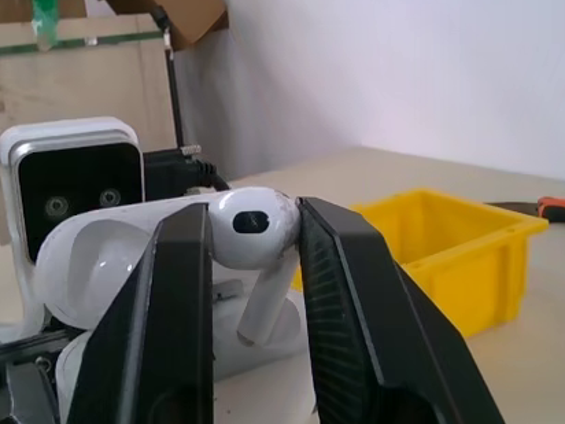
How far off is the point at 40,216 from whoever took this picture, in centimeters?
17.9 cm

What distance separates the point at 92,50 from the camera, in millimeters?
964 mm

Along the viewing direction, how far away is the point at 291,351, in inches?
4.4 in

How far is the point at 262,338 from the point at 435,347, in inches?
1.9 in

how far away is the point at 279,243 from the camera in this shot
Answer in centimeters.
9.8 cm

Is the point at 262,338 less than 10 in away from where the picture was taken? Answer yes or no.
yes

